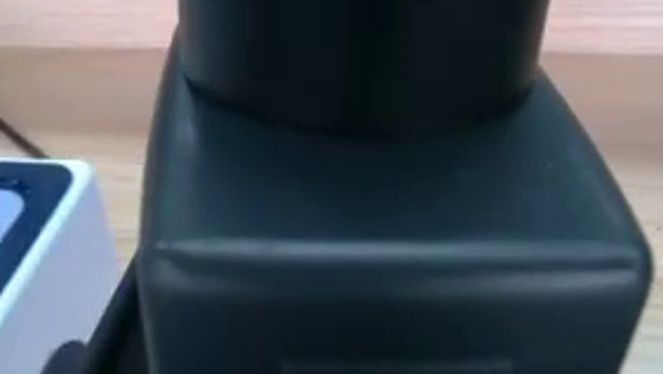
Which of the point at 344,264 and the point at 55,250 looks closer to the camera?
the point at 344,264

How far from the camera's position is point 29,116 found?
44.5cm

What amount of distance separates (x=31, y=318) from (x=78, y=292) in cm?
2.5

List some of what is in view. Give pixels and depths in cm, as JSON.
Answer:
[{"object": "bottle", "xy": [389, 278], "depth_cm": 5.5}]

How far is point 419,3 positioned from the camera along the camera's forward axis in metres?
0.061

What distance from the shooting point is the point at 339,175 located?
0.061 meters

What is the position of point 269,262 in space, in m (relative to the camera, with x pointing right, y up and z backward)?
(-0.004, -0.005, -0.054)

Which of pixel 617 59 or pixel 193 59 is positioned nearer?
pixel 193 59

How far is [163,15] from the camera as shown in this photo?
1.719ft

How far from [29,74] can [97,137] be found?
12.6 cm

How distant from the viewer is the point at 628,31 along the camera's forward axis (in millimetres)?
465

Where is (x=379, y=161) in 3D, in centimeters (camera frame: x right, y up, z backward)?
(0.4, 0.2, -6.4)

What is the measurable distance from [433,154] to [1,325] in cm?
14.4

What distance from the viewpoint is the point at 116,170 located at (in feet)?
1.253

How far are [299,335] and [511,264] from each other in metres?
0.016

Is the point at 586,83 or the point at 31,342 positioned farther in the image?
the point at 586,83

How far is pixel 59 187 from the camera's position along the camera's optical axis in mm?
216

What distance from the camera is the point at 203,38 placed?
6.7cm
